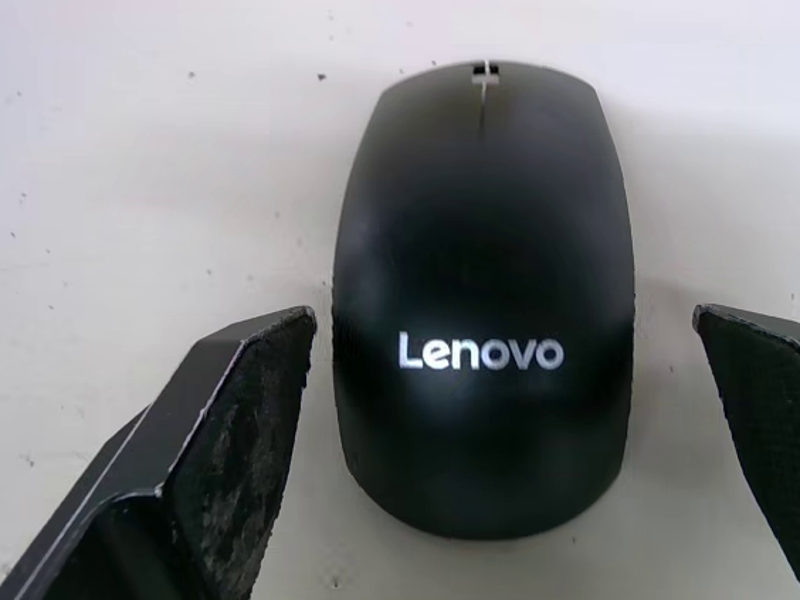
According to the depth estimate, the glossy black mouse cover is 8.8 centimeters from the camera.
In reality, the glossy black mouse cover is 5.4 centimeters wide.
